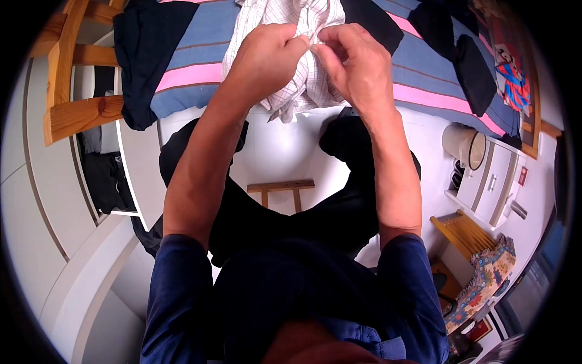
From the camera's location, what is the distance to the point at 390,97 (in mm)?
188

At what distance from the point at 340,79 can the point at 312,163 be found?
25.80 inches

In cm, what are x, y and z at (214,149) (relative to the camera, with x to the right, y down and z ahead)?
(-8.0, -3.3, 19.8)

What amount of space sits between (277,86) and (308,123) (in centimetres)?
62.0

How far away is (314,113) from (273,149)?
242 mm

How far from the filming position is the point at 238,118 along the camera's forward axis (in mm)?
185

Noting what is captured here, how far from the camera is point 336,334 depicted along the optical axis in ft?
0.449

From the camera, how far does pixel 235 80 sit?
0.524 ft

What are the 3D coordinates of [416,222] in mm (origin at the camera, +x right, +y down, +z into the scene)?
(233, 79, 265)

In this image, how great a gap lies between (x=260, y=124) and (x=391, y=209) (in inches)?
24.88

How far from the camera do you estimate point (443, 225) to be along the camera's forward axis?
0.930m

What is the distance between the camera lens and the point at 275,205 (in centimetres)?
104.0

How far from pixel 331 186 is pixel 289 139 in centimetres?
28.1

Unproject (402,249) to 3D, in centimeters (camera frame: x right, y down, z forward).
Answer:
(18.8, 11.4, 24.0)

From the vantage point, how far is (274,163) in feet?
2.772

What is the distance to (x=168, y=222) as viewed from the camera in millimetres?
229

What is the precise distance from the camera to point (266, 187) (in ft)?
2.742
